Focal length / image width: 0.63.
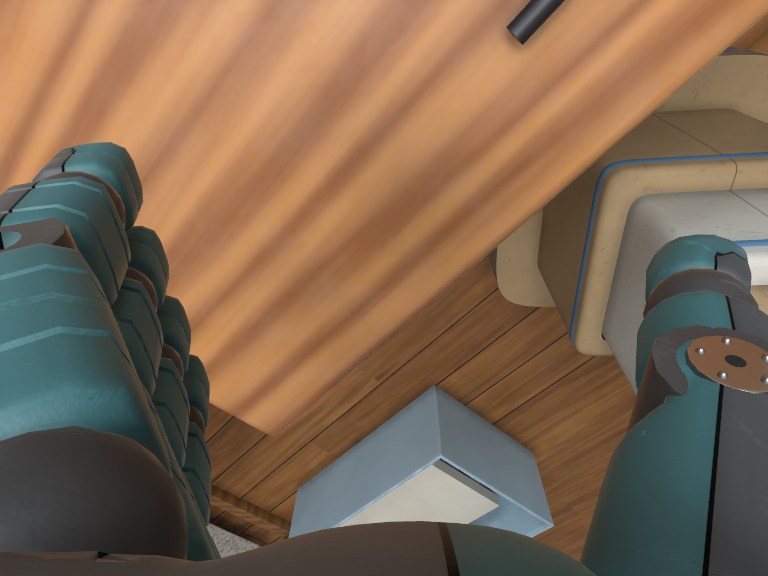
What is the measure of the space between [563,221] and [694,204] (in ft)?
0.778

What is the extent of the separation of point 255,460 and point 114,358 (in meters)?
1.831

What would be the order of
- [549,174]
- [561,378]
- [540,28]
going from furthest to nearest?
[561,378], [549,174], [540,28]

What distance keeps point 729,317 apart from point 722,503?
0.059m

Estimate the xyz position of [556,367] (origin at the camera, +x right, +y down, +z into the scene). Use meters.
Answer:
(0.515, 0.237, 1.474)

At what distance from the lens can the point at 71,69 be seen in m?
0.347

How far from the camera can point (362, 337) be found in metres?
0.475

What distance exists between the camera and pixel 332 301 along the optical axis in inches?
17.81

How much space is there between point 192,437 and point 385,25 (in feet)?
0.938

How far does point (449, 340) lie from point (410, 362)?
14.0cm

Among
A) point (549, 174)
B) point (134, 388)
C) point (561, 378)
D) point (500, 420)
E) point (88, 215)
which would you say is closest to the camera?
point (134, 388)

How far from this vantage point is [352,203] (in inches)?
15.70

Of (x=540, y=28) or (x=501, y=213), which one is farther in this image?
(x=501, y=213)

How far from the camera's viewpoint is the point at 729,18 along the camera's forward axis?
322 millimetres

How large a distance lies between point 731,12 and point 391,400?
1.368 m

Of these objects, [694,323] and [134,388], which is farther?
[694,323]

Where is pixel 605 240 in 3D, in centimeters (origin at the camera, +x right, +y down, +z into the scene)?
(31.9, -6.8, 71.1)

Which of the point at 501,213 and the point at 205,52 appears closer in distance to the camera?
the point at 205,52

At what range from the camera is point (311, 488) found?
5.701 ft

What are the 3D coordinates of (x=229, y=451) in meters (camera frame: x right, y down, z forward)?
(-0.537, 0.569, 1.716)

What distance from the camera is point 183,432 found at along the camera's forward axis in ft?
0.478

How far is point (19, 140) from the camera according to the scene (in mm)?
376

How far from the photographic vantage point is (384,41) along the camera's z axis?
333 millimetres
